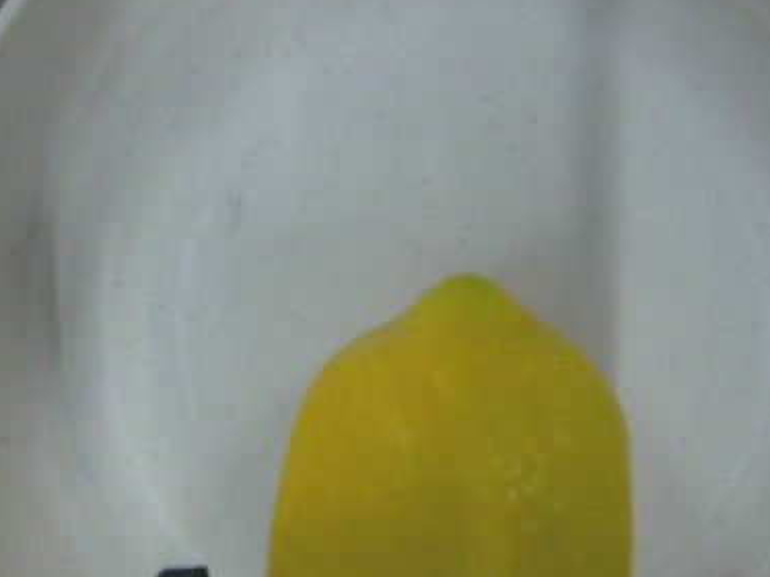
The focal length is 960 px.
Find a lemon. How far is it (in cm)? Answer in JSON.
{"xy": [456, 505], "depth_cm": 13.4}
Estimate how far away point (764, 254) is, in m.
0.175
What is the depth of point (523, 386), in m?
0.140
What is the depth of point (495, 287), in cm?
17.5
